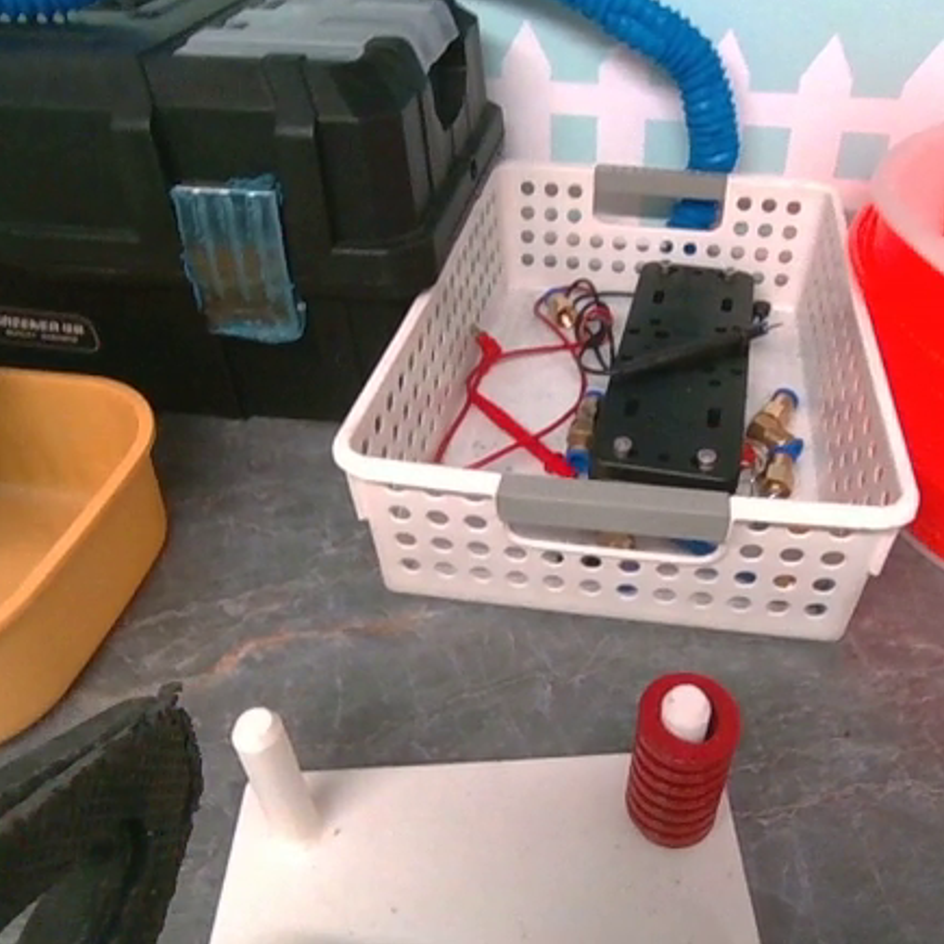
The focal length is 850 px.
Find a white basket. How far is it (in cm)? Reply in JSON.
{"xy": [795, 558], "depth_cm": 30.4}
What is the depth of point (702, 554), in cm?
31.9
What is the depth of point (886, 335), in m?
0.37
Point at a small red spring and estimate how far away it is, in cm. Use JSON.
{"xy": [680, 775], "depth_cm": 23.3}
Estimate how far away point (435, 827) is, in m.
0.26
